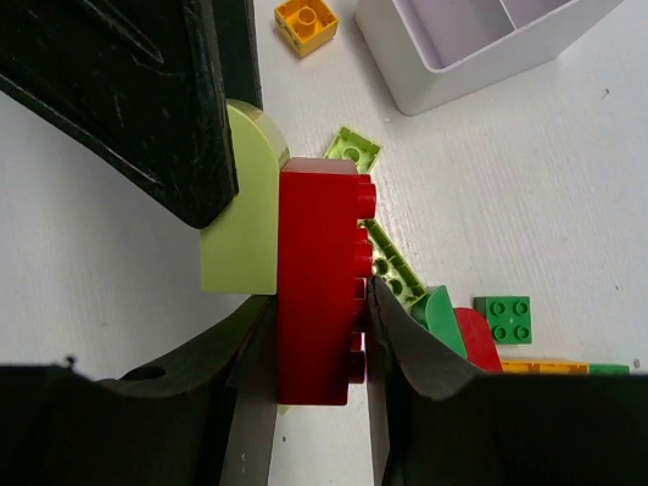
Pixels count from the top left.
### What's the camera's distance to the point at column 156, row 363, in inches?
3.3 in

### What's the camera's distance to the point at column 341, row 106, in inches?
13.4 in

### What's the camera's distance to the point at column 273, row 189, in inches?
4.6 in

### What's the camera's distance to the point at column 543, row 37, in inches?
11.3 in

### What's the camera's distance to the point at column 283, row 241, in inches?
4.8 in

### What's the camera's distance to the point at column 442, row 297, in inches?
11.7 in

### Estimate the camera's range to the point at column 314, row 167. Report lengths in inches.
4.9 in

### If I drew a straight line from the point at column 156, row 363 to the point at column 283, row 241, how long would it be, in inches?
1.9 in

